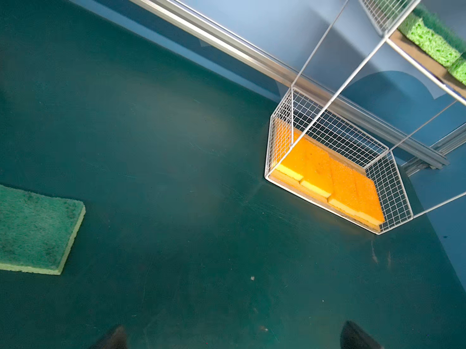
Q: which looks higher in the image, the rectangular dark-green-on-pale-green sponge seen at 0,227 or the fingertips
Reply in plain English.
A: The rectangular dark-green-on-pale-green sponge seen at 0,227 is higher in the image.
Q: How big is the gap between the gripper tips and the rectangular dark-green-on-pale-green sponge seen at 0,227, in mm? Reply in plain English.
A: The fingertips are 234 mm from the rectangular dark-green-on-pale-green sponge seen at 0,227.
